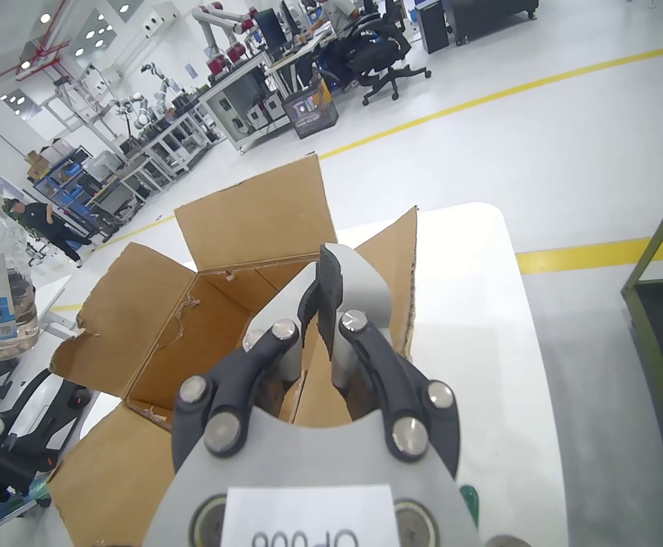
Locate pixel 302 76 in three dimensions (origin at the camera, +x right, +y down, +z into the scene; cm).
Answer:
(-23.5, -203.9, 269.7)

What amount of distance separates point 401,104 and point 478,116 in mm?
833

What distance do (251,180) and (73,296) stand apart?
4468 mm

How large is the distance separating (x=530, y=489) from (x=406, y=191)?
1.47 m

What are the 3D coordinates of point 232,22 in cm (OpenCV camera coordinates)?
(-105.5, -277.5, 272.3)

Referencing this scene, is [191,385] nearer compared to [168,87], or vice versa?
[191,385]

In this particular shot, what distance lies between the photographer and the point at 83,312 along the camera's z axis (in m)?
0.34

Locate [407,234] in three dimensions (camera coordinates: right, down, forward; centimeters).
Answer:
(6.9, -2.2, 20.8)

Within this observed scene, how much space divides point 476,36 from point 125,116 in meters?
5.10

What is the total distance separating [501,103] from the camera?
5.251ft

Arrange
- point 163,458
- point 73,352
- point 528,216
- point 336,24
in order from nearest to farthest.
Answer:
point 163,458, point 73,352, point 528,216, point 336,24

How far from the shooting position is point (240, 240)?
0.39 m

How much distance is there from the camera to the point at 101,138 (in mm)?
3939

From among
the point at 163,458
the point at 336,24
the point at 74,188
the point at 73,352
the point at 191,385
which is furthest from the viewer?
the point at 74,188

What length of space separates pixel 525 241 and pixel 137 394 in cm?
130.8

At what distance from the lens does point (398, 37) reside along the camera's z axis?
2.10m

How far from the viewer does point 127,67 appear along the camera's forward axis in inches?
176.47

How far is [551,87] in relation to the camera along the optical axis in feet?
4.79

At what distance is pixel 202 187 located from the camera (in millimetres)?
3439

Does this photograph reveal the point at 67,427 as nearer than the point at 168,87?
Yes

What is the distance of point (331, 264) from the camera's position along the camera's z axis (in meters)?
0.11

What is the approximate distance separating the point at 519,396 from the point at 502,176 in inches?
52.64

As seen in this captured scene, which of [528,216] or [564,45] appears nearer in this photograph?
[528,216]
